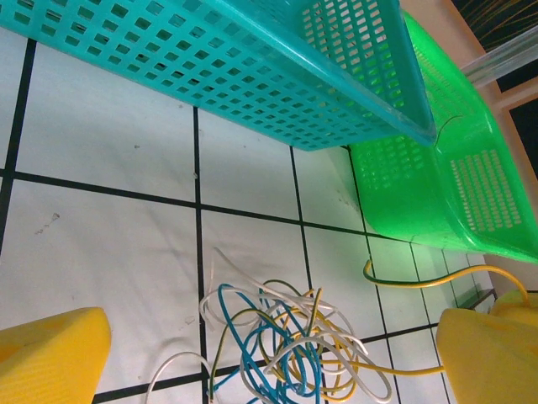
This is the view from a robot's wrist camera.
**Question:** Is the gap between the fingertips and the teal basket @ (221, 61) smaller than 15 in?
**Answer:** yes

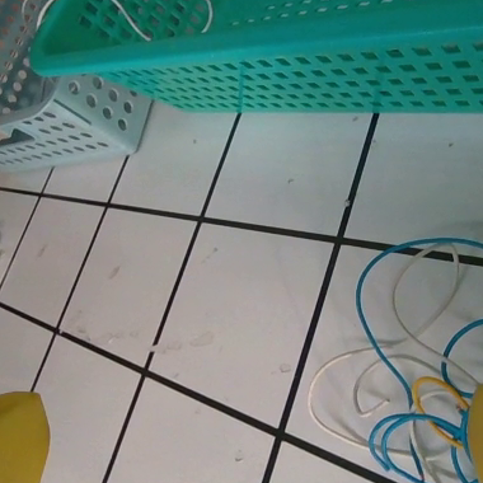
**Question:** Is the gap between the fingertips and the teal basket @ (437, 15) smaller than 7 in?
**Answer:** yes

